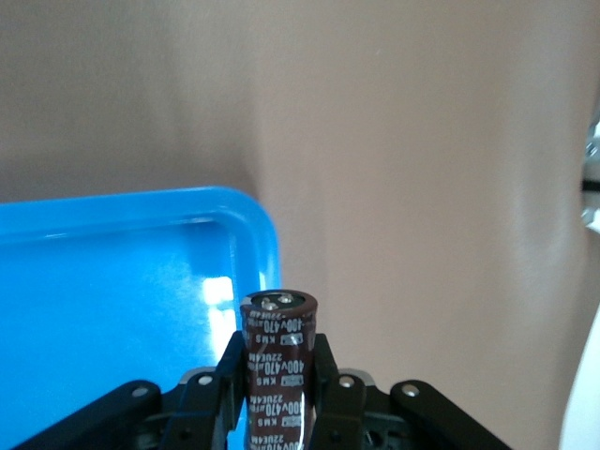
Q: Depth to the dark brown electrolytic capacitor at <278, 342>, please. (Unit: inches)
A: Roughly 4.9 in.
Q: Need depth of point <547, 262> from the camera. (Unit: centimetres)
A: Looks like 33.6 cm.
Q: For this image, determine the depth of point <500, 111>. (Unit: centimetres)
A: 28.2 cm.
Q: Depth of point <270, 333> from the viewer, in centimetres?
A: Depth: 12.5 cm.
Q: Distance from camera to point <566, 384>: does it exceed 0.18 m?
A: yep
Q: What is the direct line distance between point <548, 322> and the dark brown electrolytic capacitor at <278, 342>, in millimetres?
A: Estimated: 345 mm.
